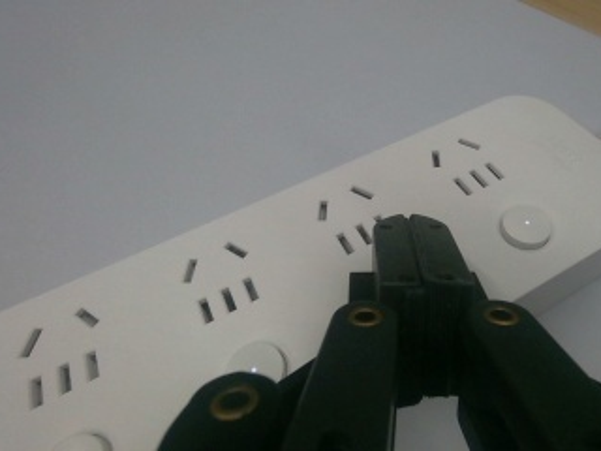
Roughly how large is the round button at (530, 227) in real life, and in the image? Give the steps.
Real size ~ 1.5 cm
Edges: (500, 227), (551, 227)
Size in the image = 551 - 500 = 51 px
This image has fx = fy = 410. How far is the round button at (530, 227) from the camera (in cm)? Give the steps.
Depth = focal length * real size / size in the image = 410 * 1.5 / 51 = 12.1 cm
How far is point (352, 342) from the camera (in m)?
0.064
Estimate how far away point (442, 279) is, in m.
0.075
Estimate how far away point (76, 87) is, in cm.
22.3
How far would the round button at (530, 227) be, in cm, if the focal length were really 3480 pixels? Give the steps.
Depth = focal length * real size / size in the image = 3480 * 1.5 / 51 = 102.4 cm
